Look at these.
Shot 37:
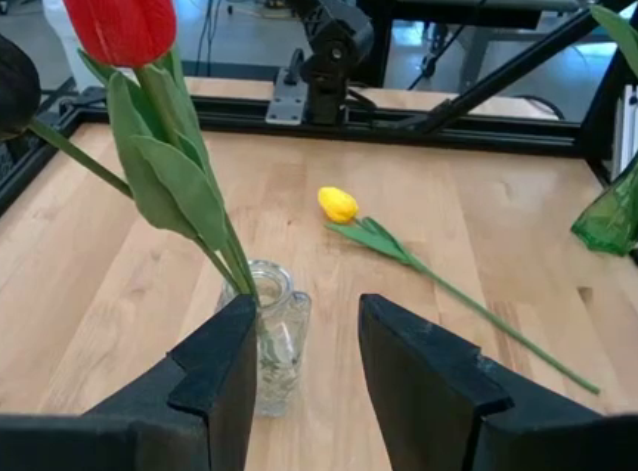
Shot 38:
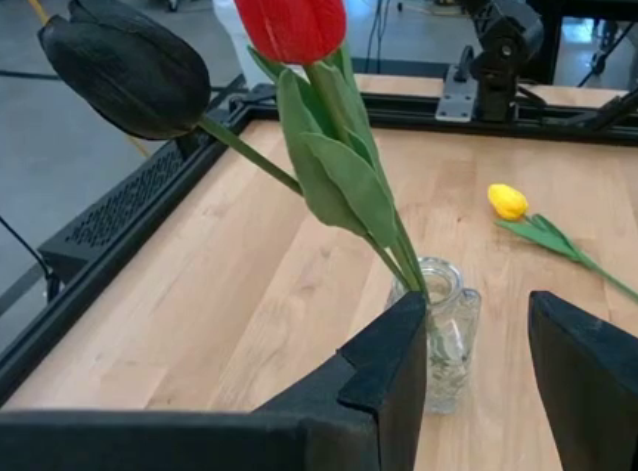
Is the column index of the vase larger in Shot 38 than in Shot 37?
yes
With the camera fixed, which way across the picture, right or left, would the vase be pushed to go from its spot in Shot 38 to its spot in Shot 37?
left
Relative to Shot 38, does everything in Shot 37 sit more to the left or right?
left
